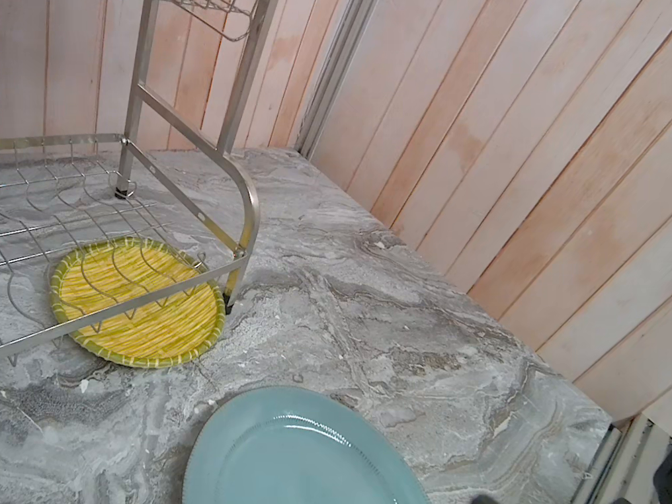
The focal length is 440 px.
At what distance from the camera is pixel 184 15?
0.660 metres

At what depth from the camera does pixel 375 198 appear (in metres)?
0.954

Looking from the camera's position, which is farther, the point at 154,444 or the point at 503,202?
the point at 503,202

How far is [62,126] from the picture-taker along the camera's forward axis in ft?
1.957

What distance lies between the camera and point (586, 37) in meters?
0.735

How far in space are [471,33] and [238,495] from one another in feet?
2.495

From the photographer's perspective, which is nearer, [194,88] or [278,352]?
[278,352]

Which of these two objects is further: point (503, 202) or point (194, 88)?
point (503, 202)

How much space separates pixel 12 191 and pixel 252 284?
0.318 meters

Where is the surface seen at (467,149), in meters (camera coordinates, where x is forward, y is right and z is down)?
(0.844, 0.214, -0.163)

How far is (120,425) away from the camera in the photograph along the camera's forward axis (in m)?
0.338

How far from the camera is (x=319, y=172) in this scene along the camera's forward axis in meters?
0.923

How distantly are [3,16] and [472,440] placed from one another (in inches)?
28.36

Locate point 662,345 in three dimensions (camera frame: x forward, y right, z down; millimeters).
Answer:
(730, 442, 125)

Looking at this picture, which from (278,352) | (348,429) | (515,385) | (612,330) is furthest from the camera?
(612,330)

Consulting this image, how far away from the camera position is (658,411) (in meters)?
0.743

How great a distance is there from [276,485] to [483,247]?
59.4 cm

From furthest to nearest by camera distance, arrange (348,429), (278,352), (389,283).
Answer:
(389,283) > (278,352) > (348,429)

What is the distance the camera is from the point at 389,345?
0.595 metres

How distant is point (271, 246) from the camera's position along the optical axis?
0.644 m

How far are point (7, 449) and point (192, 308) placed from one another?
0.212 metres

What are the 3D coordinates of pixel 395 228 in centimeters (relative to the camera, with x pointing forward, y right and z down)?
(93.5, 10.7, -4.1)

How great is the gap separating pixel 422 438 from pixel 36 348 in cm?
39.9
